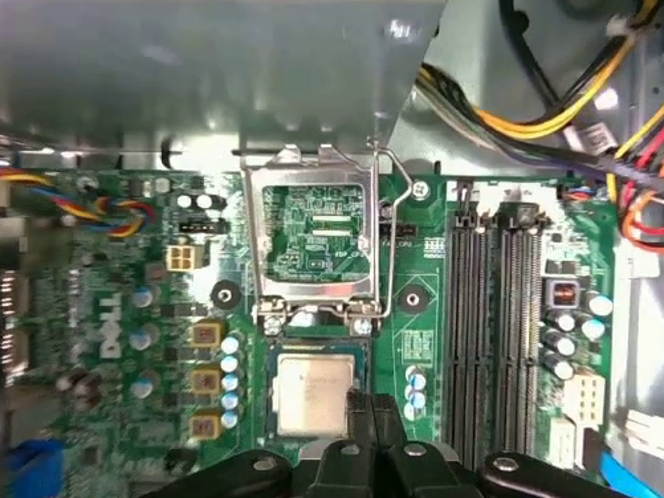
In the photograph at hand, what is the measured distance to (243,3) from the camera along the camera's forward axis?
0.071 m

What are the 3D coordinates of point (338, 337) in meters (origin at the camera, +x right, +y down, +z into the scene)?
(0.003, 0.035, 0.212)

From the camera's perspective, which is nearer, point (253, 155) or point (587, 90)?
point (587, 90)

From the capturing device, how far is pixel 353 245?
213mm

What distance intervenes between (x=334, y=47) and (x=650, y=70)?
183 millimetres

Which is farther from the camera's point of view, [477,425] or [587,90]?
[477,425]

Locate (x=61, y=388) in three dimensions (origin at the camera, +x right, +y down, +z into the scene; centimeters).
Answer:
(-10.6, 5.5, 20.8)

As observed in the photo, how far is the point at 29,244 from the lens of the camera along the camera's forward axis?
7.73 inches

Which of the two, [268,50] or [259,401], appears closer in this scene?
[268,50]

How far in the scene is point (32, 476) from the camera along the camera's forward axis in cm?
20.4

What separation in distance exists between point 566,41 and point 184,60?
0.181 metres

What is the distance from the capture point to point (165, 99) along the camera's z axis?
0.131 meters

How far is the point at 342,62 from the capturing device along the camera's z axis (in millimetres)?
98

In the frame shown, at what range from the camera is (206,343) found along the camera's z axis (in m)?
0.210

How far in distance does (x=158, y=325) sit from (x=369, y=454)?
129 millimetres

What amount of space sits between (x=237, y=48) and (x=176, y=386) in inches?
6.46

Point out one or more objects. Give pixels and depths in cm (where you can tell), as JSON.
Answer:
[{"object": "green motherboard", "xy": [129, 318], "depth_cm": 21.8}, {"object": "grey square chip", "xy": [314, 394], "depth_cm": 20.9}, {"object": "black-framed socket", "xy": [314, 231], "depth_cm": 21.3}, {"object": "power supply", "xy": [182, 66], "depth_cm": 10.3}, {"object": "wire lever", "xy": [391, 266]}]

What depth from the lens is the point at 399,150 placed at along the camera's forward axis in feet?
0.723
